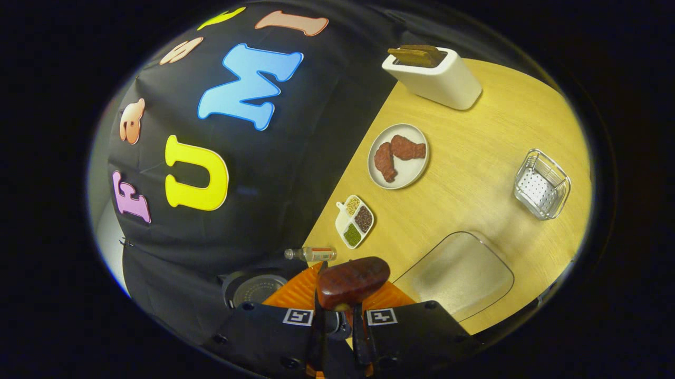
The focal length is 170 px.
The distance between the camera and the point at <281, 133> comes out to 0.537 meters.
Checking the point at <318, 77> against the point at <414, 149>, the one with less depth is the point at <414, 149>.
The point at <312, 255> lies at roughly 0.542 meters from the camera.
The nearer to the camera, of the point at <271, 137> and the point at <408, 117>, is the point at <408, 117>.
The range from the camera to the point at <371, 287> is 0.071 meters.
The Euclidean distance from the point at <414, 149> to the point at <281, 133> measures 0.437 meters.
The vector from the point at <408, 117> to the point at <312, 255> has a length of 0.595 meters.
